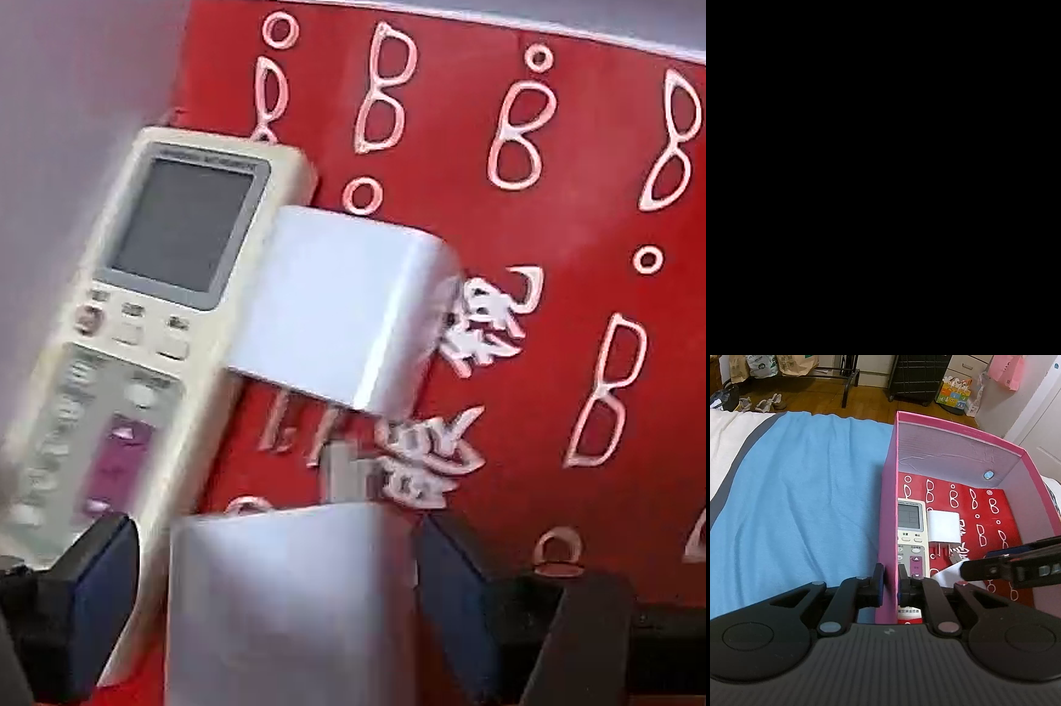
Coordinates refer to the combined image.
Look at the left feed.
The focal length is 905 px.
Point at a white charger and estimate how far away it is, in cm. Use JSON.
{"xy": [346, 319], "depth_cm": 19.1}
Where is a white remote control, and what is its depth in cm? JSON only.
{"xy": [153, 324], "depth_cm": 21.4}
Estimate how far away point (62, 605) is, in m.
0.103
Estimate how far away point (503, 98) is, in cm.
20.5
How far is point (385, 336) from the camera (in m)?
0.186
